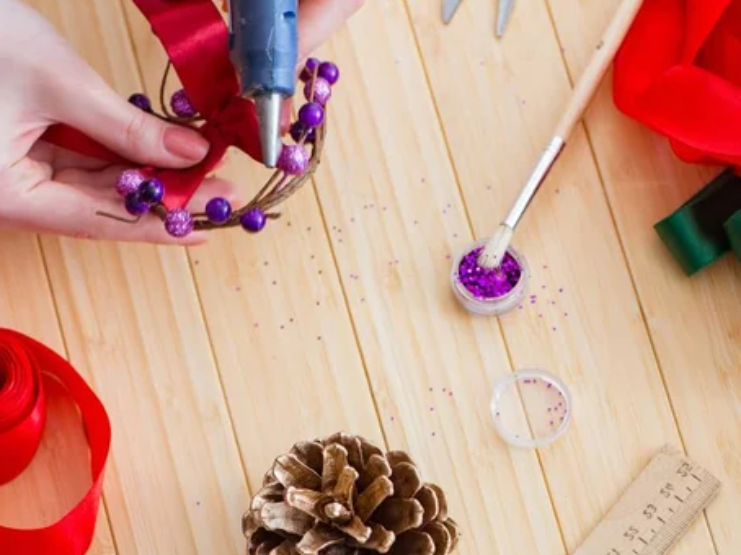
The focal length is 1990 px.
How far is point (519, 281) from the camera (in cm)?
74.5
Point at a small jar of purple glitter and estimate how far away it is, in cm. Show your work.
Location: (490, 281)
Edge pixels: (451, 281), (528, 283)
Apparent size = sqrt((528 - 451)^2 + (283 - 281)^2) = 77 px
True size: about 2.9 cm
Distance from the camera = focal length * true size / apparent size = 1990 * 2.9 / 77 = 74.9 cm
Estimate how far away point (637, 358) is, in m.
0.752
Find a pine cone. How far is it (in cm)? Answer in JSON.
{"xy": [348, 546], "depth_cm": 70.2}
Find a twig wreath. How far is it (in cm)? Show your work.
Location: (221, 209)
Edge pixels: (105, 216), (325, 118)
Apparent size = sqrt((325 - 105)^2 + (216 - 118)^2) = 241 px
True size: about 8.2 cm
Distance from the camera = focal length * true size / apparent size = 1990 * 8.2 / 241 = 67.7 cm
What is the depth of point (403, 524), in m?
0.698
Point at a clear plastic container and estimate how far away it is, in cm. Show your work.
Location: (531, 408)
Edge pixels: (492, 415), (572, 402)
Apparent size = sqrt((572 - 492)^2 + (415 - 402)^2) = 81 px
True size: about 3.0 cm
Distance from the camera = focal length * true size / apparent size = 1990 * 3.0 / 81 = 73.7 cm
